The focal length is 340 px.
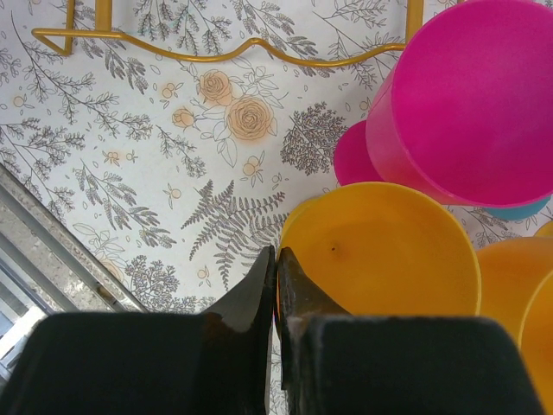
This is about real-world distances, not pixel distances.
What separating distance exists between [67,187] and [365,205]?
26.5 centimetres

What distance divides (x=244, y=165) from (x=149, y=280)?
0.428 ft

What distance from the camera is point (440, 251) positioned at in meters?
0.152

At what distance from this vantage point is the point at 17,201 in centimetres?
29.4

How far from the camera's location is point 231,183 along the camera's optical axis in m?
0.294

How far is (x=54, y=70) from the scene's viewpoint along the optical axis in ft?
0.959

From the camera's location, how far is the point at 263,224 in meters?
0.295

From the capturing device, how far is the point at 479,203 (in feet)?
0.435

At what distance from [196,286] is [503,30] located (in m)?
0.269

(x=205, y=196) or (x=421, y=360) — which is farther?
(x=205, y=196)

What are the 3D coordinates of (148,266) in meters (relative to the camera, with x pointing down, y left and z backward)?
(0.048, 0.115, -0.295)

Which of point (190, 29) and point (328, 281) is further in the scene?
point (190, 29)

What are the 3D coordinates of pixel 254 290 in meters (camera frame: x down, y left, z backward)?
(0.022, 0.007, -0.094)

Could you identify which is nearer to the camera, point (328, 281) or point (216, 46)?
point (328, 281)

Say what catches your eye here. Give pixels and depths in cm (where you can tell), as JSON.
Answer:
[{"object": "floral cloth", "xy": [174, 156], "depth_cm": 29.4}, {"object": "orange wine glass", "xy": [380, 260]}]

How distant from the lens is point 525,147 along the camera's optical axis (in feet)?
0.535

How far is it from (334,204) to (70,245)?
255mm

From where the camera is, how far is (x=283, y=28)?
293 millimetres
